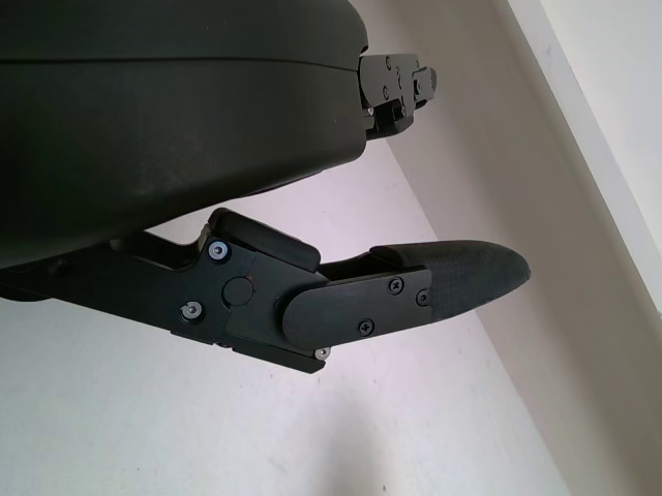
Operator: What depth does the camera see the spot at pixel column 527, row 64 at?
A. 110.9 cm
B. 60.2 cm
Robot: B.
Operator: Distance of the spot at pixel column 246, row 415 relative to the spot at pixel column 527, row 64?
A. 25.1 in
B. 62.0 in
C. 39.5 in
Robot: A.
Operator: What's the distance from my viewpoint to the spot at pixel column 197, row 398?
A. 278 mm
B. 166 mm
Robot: B.
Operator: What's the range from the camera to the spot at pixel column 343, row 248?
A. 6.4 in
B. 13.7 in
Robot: B.
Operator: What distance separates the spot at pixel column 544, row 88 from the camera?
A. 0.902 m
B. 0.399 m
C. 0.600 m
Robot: C.
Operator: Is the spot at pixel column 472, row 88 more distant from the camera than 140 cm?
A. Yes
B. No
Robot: B.
